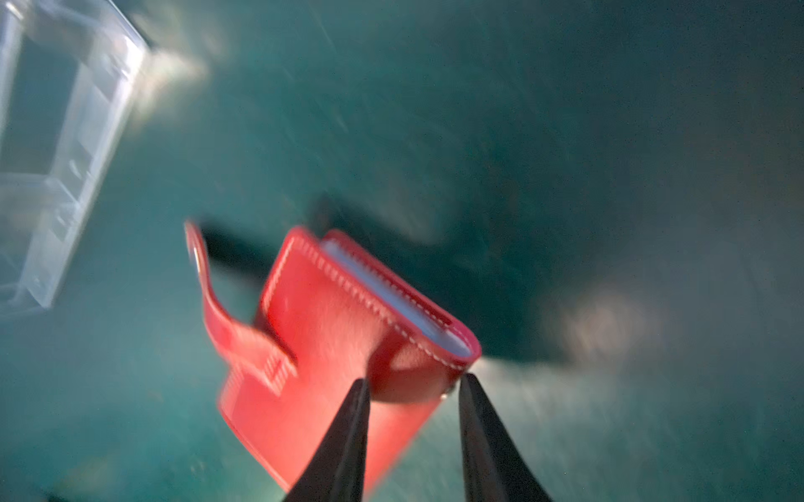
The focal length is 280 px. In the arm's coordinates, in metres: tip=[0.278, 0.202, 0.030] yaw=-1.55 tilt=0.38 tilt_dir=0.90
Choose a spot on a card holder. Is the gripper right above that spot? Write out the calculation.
Card holder: at (330, 322)
Going straight down, the gripper lands at: (416, 402)
Offset right in the image ~ -0.029 m
Offset up in the image ~ 0.026 m
Image right, in the arm's axes = (cos(yaw), sin(yaw)) = (cos(-1.55), sin(-1.55)) = (0.021, -1.000)
Image up, in the arm's axes = (-sin(yaw), cos(yaw)) = (1.000, 0.021)
Move = offset right * image right + offset up * image up = -0.029 * (0.021, -1.000) + 0.026 * (1.000, 0.021) = (0.025, 0.030) m
New position = tip + move = (0.278, 0.202) + (0.025, 0.030) = (0.303, 0.232) m
Distance to move = sqrt(0.025**2 + 0.030**2) = 0.039 m
Lined up (within 0.02 m)? 0.039 >= 0.02, so no
